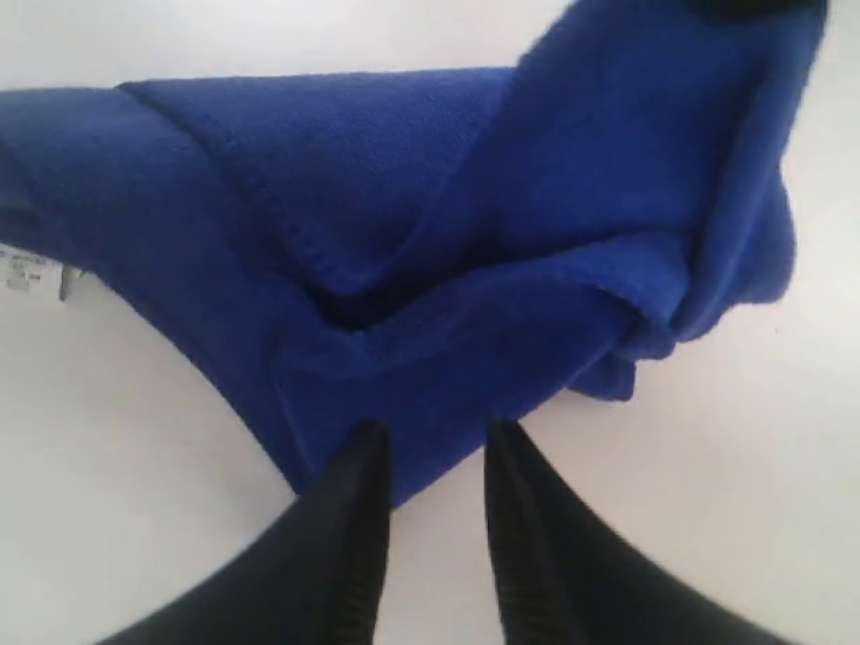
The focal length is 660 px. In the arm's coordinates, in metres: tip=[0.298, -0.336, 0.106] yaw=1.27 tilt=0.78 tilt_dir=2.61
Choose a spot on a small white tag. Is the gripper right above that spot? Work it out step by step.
Small white tag: at (34, 276)
Where the gripper would land: (367, 509)
Error right in the image ≈ -0.102 m
Error up in the image ≈ 0.065 m
Image right, in the arm's axes = (cos(yaw), sin(yaw)) = (cos(1.27), sin(1.27)) = (0.296, 0.955)
Image up, in the arm's axes = (-sin(yaw), cos(yaw)) = (-0.955, 0.296)
Move = error right × image right + error up × image up = -0.102 × (0.296, 0.955) + 0.065 × (-0.955, 0.296) = (-0.092, -0.078) m
New position = tip + move = (0.298, -0.336) + (-0.092, -0.078) = (0.206, -0.414) m
Length of the move = √((-0.092)² + (-0.078)²) = 0.121 m
Lined up (within 0.02 m)? 0.121 ≥ 0.02, so no
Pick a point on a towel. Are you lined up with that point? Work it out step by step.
Towel: at (405, 242)
Where the gripper would land: (367, 509)
Error right in the image ≈ 0.001 m
Error up in the image ≈ 0.066 m
Image right, in the arm's axes = (cos(yaw), sin(yaw)) = (cos(1.27), sin(1.27)) = (0.296, 0.955)
Image up, in the arm's axes = (-sin(yaw), cos(yaw)) = (-0.955, 0.296)
Move = error right × image right + error up × image up = 0.001 × (0.296, 0.955) + 0.066 × (-0.955, 0.296) = (-0.063, 0.020) m
New position = tip + move = (0.298, -0.336) + (-0.063, 0.020) = (0.235, -0.316) m
Length of the move = √((-0.063)² + 0.020²) = 0.066 m
Lined up (within 0.02 m)? 0.066 ≥ 0.02, so no
